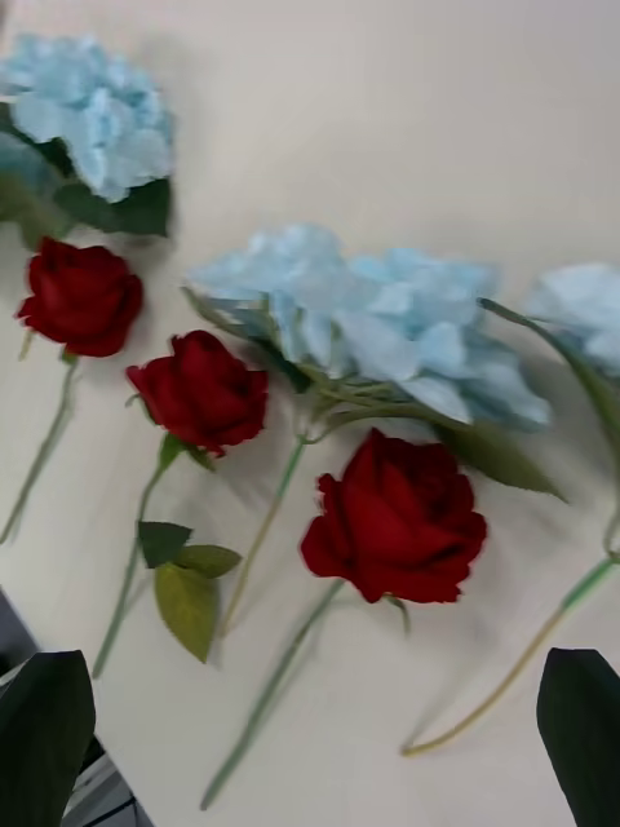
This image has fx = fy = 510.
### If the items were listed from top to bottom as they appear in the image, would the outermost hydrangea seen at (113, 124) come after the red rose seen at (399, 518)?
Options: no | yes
no

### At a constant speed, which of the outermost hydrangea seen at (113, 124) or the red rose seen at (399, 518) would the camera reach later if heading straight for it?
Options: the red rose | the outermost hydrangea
the outermost hydrangea

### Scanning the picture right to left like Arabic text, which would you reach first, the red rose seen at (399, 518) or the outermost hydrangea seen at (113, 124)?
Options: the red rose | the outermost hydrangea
the red rose

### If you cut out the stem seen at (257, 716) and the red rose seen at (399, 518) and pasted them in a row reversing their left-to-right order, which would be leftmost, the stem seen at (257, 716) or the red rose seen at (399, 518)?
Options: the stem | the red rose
the red rose

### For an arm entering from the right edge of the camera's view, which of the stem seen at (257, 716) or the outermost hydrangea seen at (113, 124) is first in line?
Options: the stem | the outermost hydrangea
the stem

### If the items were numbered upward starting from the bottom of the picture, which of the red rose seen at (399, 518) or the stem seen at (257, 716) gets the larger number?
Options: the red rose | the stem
the red rose

